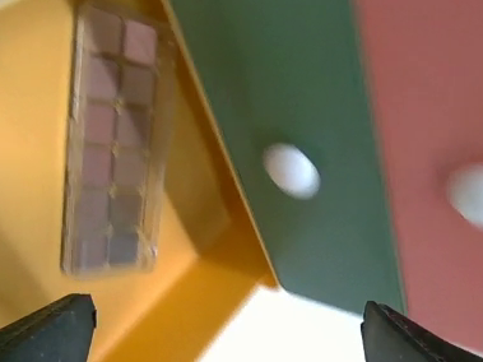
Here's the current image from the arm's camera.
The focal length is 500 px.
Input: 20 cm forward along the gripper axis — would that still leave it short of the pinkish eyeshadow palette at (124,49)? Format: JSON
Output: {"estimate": false}
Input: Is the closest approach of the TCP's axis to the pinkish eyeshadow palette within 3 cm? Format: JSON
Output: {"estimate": false}
